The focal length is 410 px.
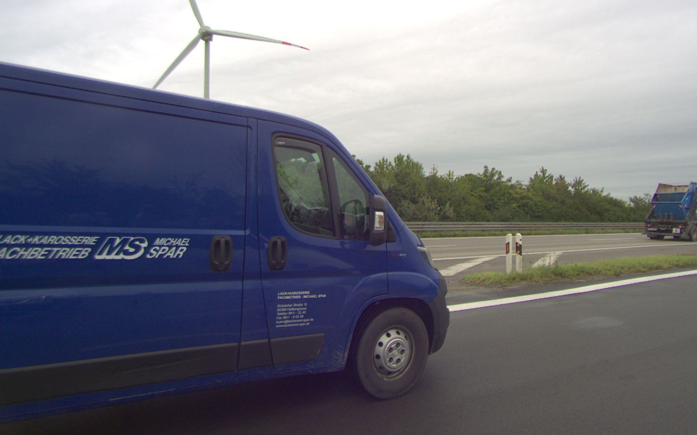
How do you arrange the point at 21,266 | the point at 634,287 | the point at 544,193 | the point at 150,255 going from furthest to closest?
1. the point at 544,193
2. the point at 634,287
3. the point at 150,255
4. the point at 21,266

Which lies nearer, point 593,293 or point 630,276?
point 593,293

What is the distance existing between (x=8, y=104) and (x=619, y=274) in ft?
37.7

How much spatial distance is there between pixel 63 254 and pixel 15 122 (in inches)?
26.9

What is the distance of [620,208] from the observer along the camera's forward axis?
4494 cm

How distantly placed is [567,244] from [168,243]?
1983cm

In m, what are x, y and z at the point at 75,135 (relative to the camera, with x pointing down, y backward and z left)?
(-0.43, -2.24, 1.47)

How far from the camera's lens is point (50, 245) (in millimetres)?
2176

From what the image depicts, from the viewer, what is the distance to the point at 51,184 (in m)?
2.11

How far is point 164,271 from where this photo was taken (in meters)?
2.46

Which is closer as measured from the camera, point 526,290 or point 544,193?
point 526,290

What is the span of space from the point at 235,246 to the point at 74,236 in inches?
38.1

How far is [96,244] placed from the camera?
2.13 m

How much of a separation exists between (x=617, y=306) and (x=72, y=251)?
7399mm

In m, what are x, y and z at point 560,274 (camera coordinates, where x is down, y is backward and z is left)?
(1.31, -9.70, -5.06)

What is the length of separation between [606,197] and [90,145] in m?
53.5

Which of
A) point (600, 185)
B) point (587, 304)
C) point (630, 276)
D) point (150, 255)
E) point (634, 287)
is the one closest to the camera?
point (150, 255)

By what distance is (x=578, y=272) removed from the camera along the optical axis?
10.0 m

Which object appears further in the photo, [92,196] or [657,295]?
[657,295]

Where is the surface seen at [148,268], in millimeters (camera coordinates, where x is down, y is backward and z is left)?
(288, -2445, 1178)

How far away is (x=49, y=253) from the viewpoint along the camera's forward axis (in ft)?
7.26

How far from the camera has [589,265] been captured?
10.5 metres

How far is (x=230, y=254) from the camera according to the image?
2.91 m
